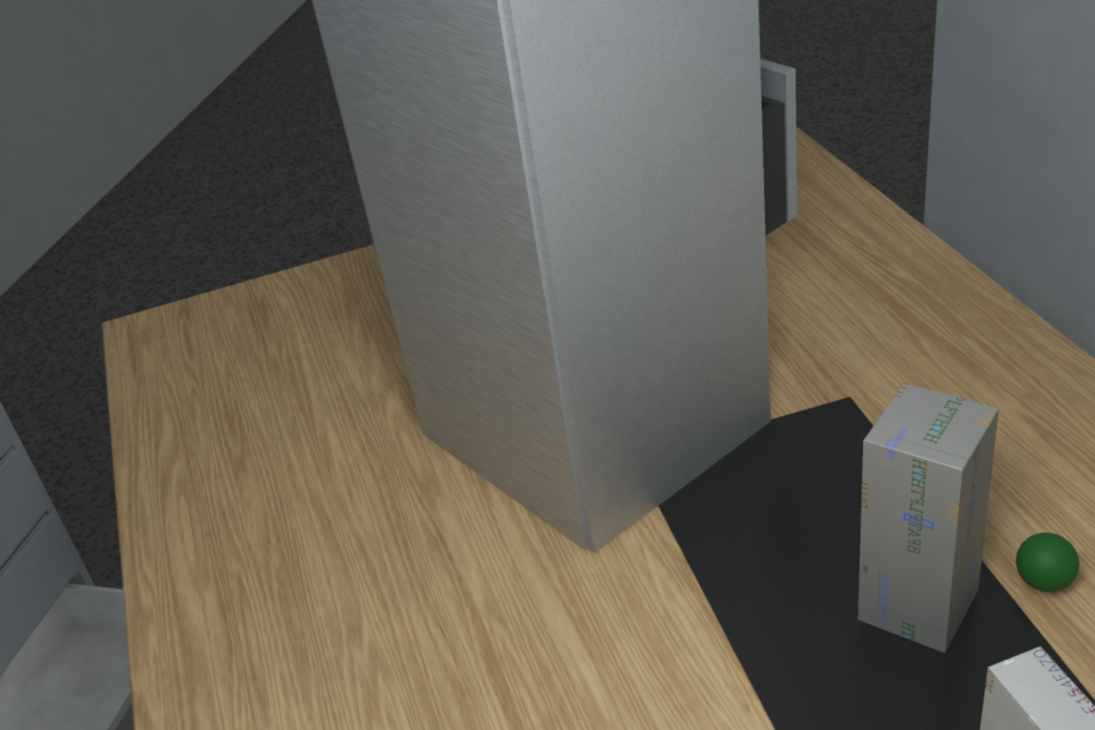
Operator: If I'm looking through this camera, how far away is the ball at (x=1047, y=562)? Tell me briefly.
Robot: 93 cm.
Operator: What distance is the spot at (x=901, y=619) from the camera at? Answer in a sentence.
Robot: That's 93 cm.
Operator: What's the camera depth reading for the box at (x=924, y=513)? Answer in a sentence.
Robot: I'd estimate 85 cm.
Operator: Identify the one closer to the camera: the spot at (x=373, y=727) or the spot at (x=755, y=332). Answer in a sentence.
Robot: The closer one is the spot at (x=373, y=727).
Operator: I want to know how far the spot at (x=920, y=125) is from the camera. Answer in a sentence.
Robot: It's 319 cm away.
Operator: Order the spot at (x=1082, y=67) and the spot at (x=648, y=448) by distance to the camera: which is closest? Tell me briefly.
Robot: The spot at (x=648, y=448), by the look of it.
